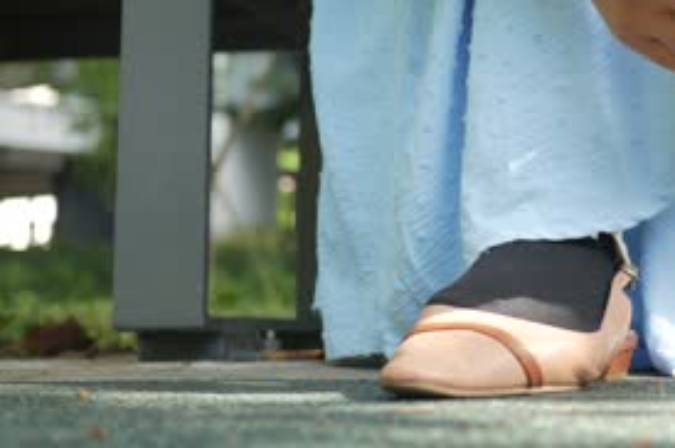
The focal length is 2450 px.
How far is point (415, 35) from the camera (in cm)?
211.6
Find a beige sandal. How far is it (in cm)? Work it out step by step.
Pixel: (511, 350)
Edge pixels: (380, 372), (634, 333)
Size in pixels = √((634 − 380)² + (372 − 333)²) = 257 px
Physical size ≈ 18.5 cm
Distance from the camera = focal length × physical size ÷ size in pixels = 2450 × 18.5 ÷ 257 = 176.4 cm
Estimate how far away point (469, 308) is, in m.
1.798
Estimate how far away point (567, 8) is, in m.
1.979
